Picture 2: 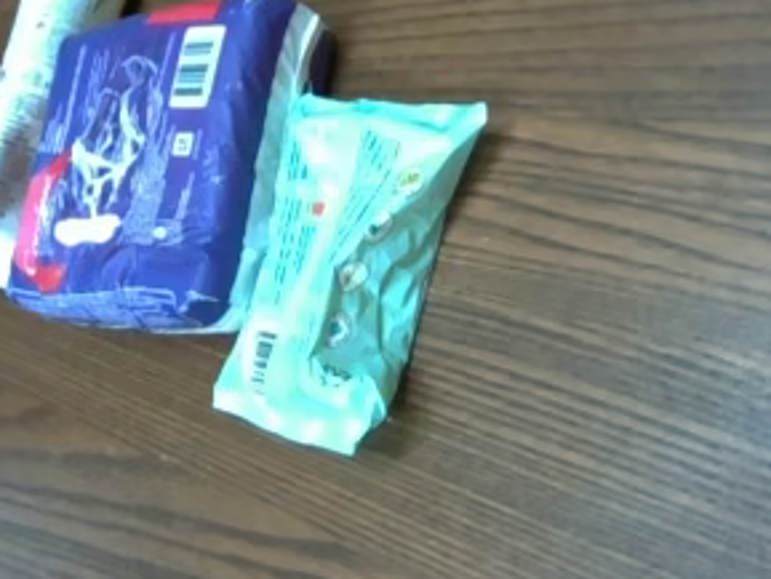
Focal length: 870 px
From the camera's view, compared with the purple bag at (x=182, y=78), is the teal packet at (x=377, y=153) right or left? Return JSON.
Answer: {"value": "right"}
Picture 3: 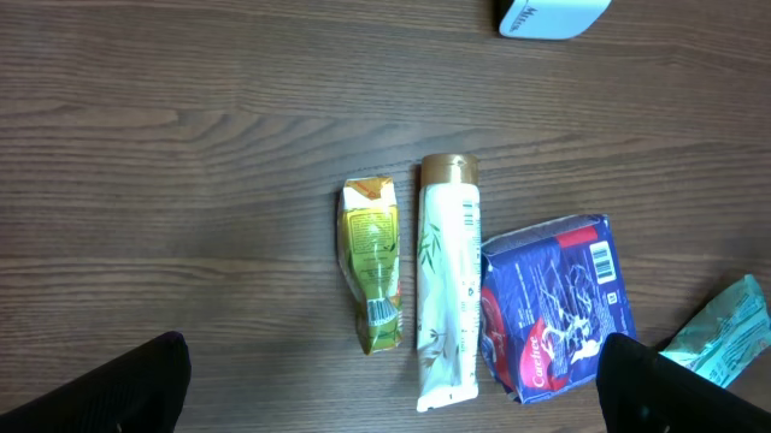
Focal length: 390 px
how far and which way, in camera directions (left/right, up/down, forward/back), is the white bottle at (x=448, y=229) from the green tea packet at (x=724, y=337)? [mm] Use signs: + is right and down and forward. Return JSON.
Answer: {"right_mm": -268, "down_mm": -103, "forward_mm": -55}
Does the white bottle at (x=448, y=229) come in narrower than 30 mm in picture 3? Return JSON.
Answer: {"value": false}
